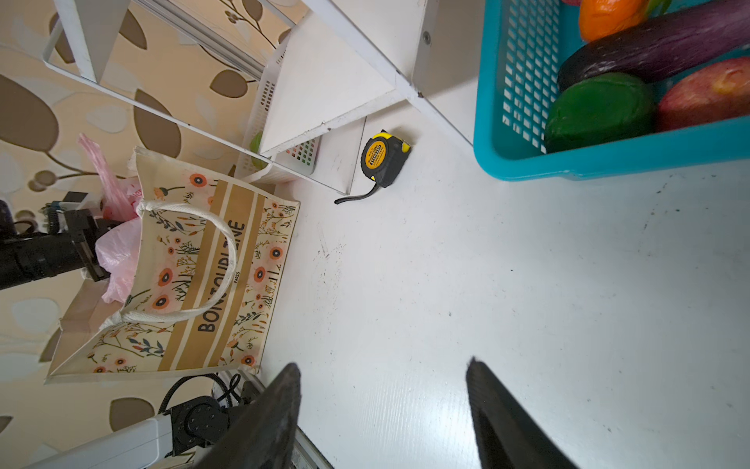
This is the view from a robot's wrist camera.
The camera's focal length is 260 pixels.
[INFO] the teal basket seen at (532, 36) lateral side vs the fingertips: right
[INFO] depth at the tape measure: 38 cm
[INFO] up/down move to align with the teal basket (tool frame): up: 12 cm
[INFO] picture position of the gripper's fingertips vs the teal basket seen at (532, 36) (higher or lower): lower
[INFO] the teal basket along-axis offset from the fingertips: 22 cm
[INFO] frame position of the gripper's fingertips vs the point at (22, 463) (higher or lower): higher
